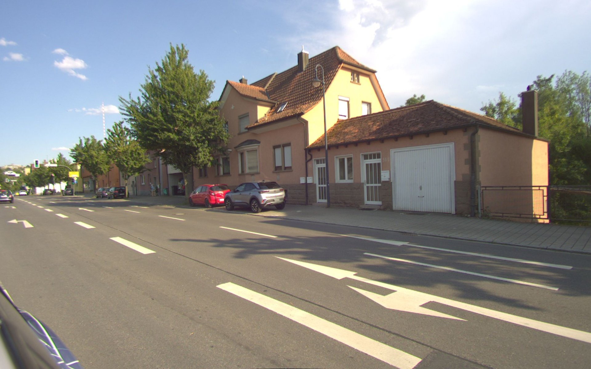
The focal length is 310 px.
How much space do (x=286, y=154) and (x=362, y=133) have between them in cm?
544

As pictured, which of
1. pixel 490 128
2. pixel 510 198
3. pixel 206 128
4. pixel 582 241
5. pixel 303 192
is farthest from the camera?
pixel 206 128

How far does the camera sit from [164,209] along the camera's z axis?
20306 millimetres

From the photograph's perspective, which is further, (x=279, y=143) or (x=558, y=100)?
(x=558, y=100)

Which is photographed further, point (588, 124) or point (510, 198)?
point (588, 124)

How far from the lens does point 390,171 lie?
42.9 ft

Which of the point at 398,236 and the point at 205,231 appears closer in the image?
the point at 398,236

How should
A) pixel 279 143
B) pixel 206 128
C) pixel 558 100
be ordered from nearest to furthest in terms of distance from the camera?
pixel 279 143 < pixel 206 128 < pixel 558 100

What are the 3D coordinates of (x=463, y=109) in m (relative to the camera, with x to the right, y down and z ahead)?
(9.16, -3.82, 16.28)

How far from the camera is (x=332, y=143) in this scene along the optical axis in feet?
50.4

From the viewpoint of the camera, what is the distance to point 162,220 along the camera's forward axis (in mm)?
13553

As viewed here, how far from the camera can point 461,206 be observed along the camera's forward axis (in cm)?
1094

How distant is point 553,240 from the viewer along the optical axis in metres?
6.98

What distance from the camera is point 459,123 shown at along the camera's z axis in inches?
420

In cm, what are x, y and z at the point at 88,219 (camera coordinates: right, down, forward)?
(-973, 169, 1476)

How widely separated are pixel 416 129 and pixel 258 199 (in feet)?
24.8

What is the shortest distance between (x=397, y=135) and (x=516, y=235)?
19.5 ft

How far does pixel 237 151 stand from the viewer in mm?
22439

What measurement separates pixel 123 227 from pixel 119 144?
25984 millimetres

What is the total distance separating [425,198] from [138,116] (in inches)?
728

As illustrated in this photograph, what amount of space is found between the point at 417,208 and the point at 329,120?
307 inches

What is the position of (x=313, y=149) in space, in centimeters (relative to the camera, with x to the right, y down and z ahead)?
(118, -176, 1635)

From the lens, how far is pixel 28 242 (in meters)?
8.67
